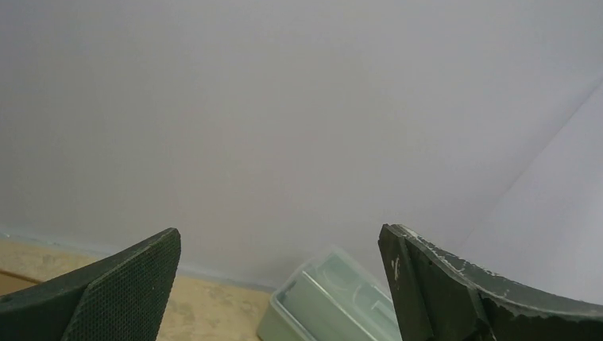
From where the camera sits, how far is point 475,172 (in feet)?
2.956

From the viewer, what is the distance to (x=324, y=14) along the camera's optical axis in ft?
2.024

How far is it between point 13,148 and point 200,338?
19.40 inches

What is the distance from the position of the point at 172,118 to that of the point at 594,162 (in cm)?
96.0

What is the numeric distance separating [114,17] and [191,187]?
0.339 metres

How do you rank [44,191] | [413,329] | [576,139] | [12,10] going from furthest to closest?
[576,139] → [44,191] → [12,10] → [413,329]

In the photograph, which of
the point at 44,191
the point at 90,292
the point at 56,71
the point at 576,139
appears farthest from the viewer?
the point at 576,139

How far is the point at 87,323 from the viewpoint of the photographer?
78 millimetres

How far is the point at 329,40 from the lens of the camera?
64.3cm

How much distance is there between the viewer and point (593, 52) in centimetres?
80.2

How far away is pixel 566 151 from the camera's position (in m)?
0.862

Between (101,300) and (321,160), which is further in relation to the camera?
(321,160)

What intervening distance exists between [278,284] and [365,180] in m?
0.370

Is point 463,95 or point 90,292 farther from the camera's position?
point 463,95

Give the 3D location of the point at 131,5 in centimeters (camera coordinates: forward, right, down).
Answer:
(54.3, -27.1, -26.2)

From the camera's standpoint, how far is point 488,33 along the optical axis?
2.336 feet

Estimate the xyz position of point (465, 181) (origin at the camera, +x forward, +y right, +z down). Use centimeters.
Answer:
(91.1, 44.3, 3.0)

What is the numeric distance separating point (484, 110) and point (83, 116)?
0.852m

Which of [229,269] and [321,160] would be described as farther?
[229,269]

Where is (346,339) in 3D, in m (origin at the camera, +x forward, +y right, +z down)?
(0.639, 0.086, 0.319)

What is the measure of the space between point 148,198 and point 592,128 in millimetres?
1059

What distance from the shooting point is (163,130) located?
0.653 m

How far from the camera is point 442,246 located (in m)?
1.024
